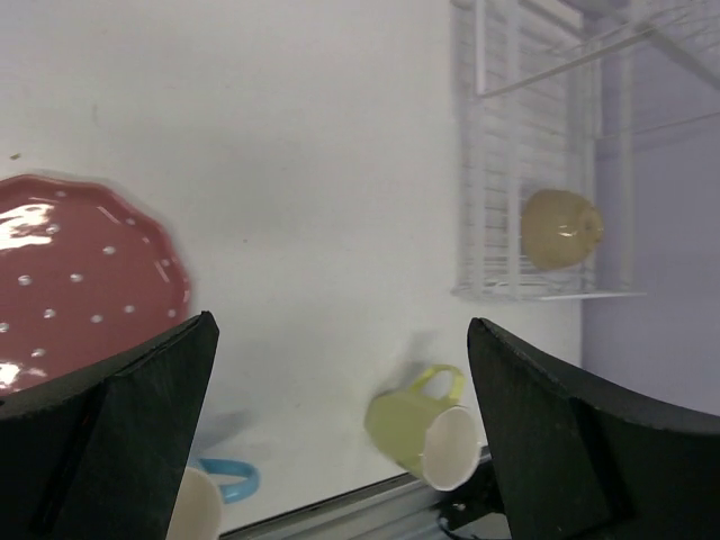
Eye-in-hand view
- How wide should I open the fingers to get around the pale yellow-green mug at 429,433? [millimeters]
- 95 mm
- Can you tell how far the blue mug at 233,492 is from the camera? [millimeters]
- 328 mm
